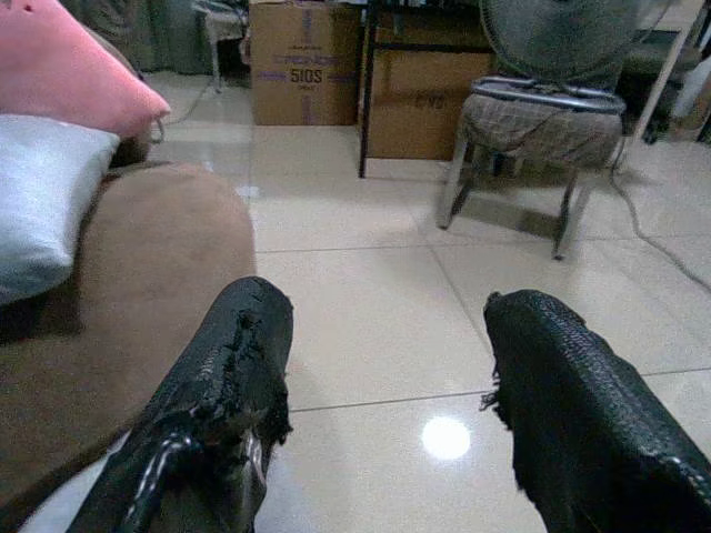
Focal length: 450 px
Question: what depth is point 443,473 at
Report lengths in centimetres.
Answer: ~77.6 cm.

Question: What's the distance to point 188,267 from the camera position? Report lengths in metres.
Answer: ~0.581 m.

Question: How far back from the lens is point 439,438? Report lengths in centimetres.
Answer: ~83.1 cm.

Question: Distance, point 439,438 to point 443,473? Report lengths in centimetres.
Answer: ~6.8 cm.

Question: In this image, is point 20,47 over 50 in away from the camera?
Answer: No.

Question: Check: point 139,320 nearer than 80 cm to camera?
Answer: Yes.

